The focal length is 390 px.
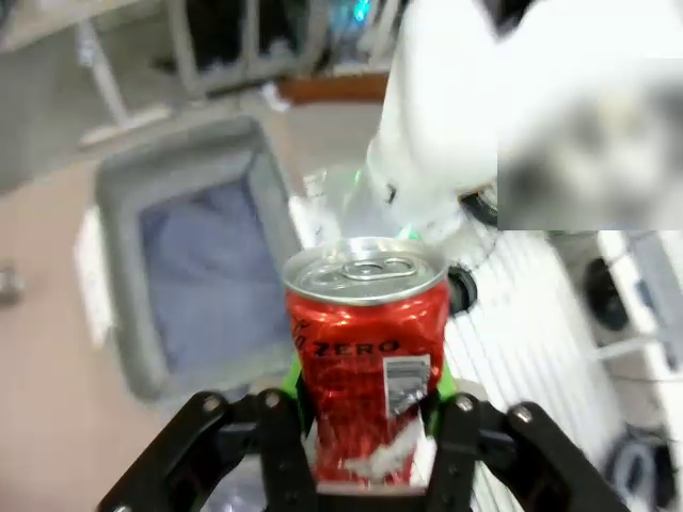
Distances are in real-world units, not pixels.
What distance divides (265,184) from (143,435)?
365mm

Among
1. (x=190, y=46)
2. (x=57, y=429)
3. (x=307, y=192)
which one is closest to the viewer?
(x=57, y=429)

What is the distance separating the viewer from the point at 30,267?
439 mm

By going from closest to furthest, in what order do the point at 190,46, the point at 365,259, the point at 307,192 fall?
the point at 365,259
the point at 307,192
the point at 190,46

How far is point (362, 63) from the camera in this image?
165.2cm

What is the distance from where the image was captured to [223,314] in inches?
18.87

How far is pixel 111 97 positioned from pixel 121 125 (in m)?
0.143

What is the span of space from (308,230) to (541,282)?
1.439 feet

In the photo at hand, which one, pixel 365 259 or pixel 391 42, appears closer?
pixel 365 259

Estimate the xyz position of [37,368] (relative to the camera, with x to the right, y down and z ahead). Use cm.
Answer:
(-38.2, 13.5, 38.6)

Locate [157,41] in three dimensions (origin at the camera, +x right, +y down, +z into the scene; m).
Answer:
(-0.955, -1.214, 1.712)

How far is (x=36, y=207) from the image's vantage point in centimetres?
47.9

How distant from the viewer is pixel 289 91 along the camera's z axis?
1558mm

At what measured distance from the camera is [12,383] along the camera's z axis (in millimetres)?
366

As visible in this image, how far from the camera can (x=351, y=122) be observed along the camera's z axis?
5.209ft

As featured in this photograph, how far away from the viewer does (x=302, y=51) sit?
58.97 inches

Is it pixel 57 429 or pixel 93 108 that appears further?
pixel 93 108

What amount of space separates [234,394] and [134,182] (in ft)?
0.968

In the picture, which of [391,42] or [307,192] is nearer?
[307,192]

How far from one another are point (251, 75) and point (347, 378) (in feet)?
5.464

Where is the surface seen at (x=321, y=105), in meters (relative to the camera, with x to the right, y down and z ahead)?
(-0.050, -0.701, 1.609)

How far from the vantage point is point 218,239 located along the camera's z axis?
1.696 feet

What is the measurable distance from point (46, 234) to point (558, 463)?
0.628 metres
